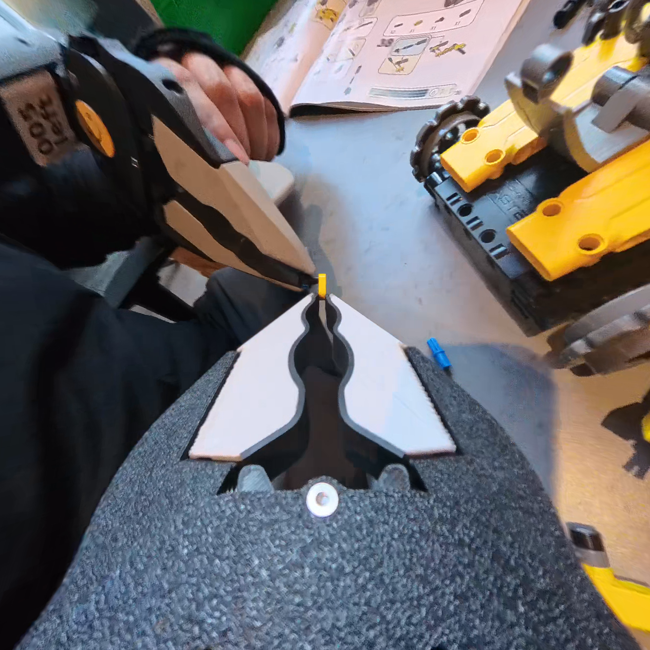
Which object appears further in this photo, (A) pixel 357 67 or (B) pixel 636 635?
(A) pixel 357 67

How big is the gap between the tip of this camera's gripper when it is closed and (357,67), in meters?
0.207

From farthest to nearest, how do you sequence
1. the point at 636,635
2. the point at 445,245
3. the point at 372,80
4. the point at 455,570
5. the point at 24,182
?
the point at 24,182
the point at 372,80
the point at 445,245
the point at 636,635
the point at 455,570

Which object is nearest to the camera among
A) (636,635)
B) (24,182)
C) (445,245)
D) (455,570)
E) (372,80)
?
(455,570)

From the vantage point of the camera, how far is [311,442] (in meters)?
0.158

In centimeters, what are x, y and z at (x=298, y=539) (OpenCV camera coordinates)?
(-0.5, 3.6, 4.6)

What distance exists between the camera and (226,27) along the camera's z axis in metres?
0.383

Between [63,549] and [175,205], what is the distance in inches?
8.61

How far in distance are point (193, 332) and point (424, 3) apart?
0.357 metres

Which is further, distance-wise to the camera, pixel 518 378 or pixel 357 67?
pixel 357 67

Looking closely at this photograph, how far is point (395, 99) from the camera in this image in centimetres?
19.6

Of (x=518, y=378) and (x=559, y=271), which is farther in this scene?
(x=518, y=378)

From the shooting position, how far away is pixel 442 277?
14.0 cm

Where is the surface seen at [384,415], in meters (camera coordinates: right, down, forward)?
(0.016, 0.024, 0.073)

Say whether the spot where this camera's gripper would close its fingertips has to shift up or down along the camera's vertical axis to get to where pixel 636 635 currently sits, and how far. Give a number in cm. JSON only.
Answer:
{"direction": "down", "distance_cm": 10.2}

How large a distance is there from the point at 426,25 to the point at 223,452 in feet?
0.978

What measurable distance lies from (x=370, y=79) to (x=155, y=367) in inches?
11.73

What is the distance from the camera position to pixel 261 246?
140 millimetres

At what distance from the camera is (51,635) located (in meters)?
0.040

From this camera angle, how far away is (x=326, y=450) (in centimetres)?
15.2

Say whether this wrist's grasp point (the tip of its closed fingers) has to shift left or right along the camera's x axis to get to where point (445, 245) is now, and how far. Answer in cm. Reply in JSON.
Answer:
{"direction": "right", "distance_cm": 6.4}

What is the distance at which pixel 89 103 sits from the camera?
0.140m

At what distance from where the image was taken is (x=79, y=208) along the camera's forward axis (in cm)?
27.9

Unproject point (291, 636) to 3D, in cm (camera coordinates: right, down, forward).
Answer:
(-0.4, 4.2, 3.7)

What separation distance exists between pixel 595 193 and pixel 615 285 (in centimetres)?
2.9

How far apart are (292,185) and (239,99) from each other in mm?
62

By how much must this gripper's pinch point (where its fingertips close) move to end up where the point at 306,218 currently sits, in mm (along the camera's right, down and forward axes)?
(-14, -70, 62)
